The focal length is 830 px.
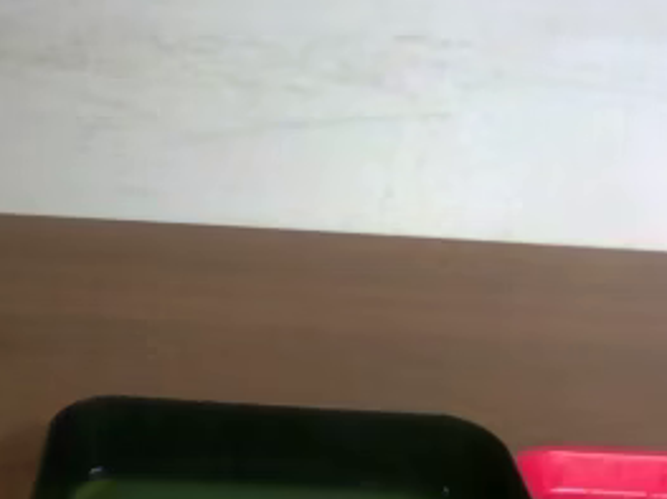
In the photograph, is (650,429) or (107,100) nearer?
(650,429)

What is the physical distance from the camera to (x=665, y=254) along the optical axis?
68.3 cm

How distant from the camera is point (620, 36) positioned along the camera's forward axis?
0.607 meters

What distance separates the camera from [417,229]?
25.36 inches

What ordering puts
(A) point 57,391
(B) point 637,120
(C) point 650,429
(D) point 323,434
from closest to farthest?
1. (D) point 323,434
2. (A) point 57,391
3. (C) point 650,429
4. (B) point 637,120

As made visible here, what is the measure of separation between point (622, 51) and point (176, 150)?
31.2 cm

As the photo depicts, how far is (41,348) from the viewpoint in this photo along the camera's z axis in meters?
0.438

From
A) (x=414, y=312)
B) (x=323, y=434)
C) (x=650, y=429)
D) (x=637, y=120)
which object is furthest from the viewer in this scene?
(x=637, y=120)

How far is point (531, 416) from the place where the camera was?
447mm

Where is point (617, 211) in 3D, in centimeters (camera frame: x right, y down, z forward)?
(20.8, -2.6, 66.3)

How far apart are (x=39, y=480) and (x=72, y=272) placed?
0.836ft

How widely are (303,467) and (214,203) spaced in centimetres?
29.4

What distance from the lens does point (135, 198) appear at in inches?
23.63

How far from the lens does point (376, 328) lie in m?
0.510

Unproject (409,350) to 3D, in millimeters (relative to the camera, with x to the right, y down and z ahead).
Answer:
(43, 60, 493)

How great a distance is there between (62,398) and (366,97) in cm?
31.1

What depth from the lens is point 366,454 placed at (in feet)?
1.179

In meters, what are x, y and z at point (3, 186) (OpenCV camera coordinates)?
(-0.240, -0.047, 0.579)

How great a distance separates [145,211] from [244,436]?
0.969 feet

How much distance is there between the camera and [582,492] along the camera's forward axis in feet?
1.279

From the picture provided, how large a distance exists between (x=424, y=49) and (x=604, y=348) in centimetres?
22.9

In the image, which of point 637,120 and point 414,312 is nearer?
point 414,312

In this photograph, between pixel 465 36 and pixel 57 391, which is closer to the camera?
pixel 57 391
